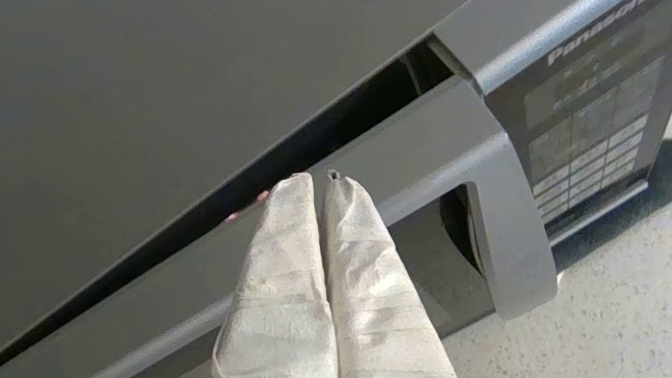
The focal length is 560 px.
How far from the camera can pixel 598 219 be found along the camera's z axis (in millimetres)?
403

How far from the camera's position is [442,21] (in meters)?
0.196

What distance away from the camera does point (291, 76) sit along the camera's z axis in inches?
8.29

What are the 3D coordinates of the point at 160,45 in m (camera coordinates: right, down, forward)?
(-0.079, -0.064, 0.245)

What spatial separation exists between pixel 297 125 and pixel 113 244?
0.088 m

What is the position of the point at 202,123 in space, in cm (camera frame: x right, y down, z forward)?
(-5.3, -2.6, 21.9)

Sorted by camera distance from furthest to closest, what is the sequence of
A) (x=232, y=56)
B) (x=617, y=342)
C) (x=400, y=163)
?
(x=617, y=342)
(x=232, y=56)
(x=400, y=163)

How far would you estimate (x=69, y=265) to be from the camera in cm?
21.9

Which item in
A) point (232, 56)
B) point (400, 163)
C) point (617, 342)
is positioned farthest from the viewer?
point (617, 342)

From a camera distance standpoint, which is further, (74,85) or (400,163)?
(74,85)

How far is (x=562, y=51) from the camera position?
20.2 centimetres

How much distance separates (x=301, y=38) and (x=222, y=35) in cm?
3.8

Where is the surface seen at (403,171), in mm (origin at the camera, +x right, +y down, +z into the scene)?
(21, -5, 184)

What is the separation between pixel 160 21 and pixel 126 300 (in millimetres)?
127

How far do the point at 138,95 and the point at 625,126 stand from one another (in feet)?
0.770

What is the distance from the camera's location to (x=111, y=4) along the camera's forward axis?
270 millimetres

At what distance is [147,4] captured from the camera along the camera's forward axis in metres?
0.259

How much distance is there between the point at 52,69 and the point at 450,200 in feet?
0.681

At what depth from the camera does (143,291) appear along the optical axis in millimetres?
204

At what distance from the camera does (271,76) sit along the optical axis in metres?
0.214

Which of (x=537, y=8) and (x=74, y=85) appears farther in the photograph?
(x=74, y=85)

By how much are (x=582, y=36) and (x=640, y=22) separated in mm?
31

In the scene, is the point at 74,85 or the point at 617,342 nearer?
the point at 74,85
